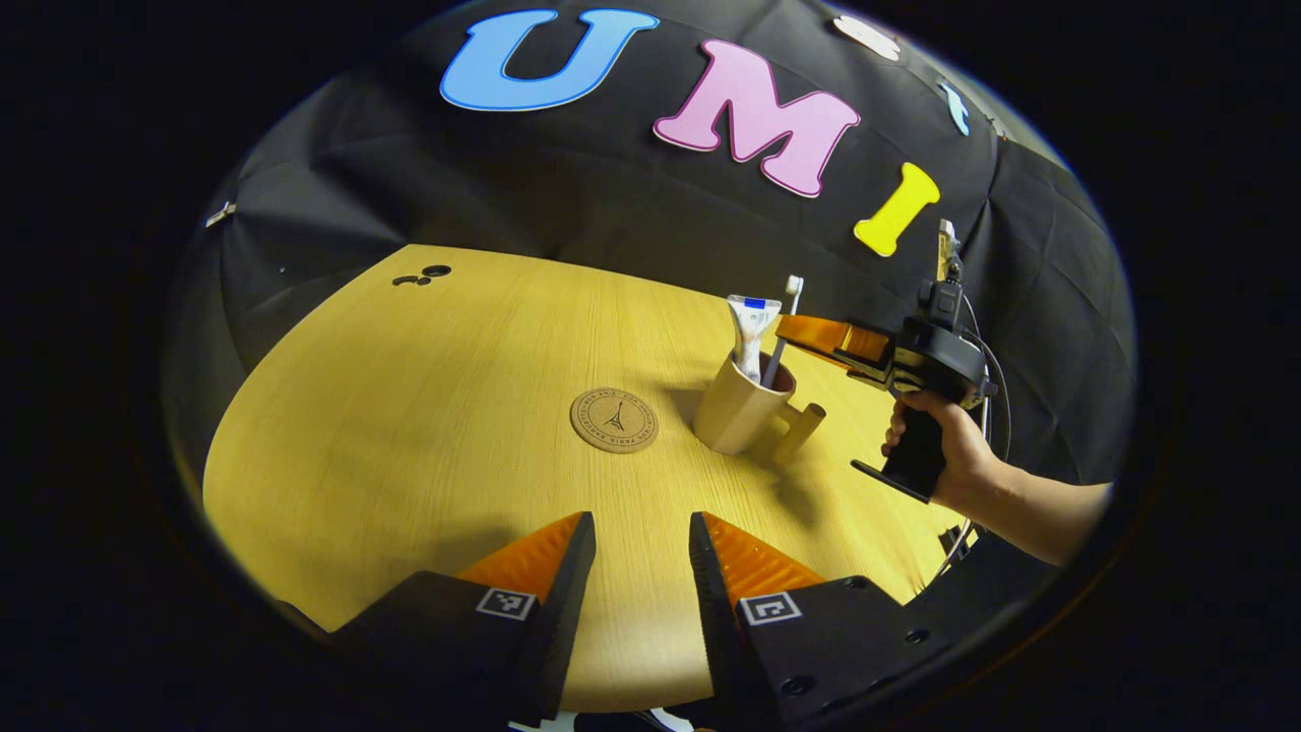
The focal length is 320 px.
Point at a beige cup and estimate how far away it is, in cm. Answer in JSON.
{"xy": [734, 415], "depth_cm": 30.0}
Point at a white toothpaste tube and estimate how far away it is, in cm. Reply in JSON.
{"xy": [752, 330], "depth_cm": 27.0}
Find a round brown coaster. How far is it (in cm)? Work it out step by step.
Location: (612, 419)
Opposite edges: (570, 420), (657, 420)
Apparent size = 657 - 570 = 87 px
True size ≈ 8.8 cm
Distance = focal length · true size / apparent size = 320 · 8.8 / 87 = 32.4 cm
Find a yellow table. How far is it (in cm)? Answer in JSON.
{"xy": [407, 407], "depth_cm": 24.2}
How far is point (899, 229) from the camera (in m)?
0.537
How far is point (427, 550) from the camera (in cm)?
15.6
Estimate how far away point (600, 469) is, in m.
0.270
